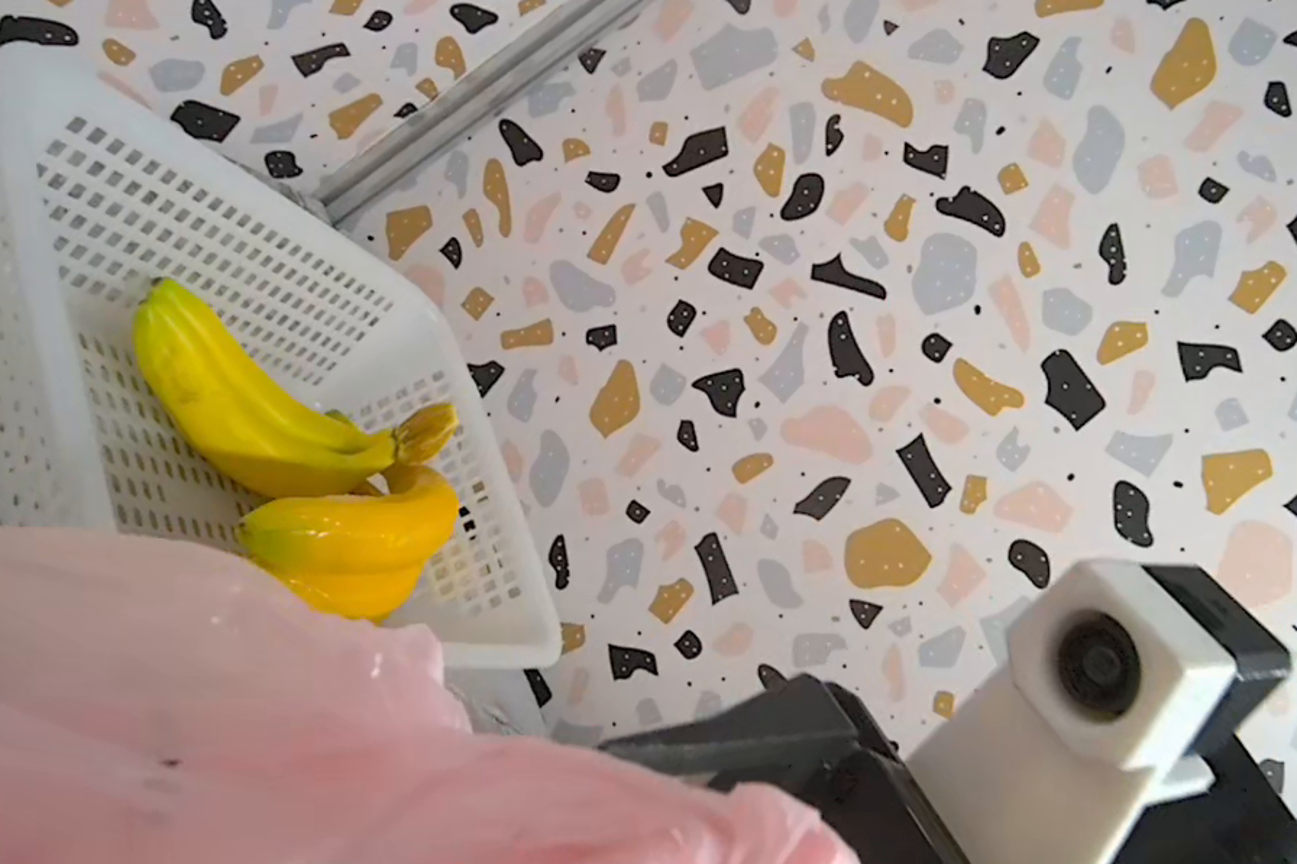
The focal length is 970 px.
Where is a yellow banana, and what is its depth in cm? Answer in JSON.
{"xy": [285, 450], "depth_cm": 55.0}
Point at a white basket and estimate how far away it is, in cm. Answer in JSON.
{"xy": [103, 203], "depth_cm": 47.1}
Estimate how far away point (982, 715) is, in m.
0.24
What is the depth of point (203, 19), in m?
0.64
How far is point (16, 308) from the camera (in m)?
0.37
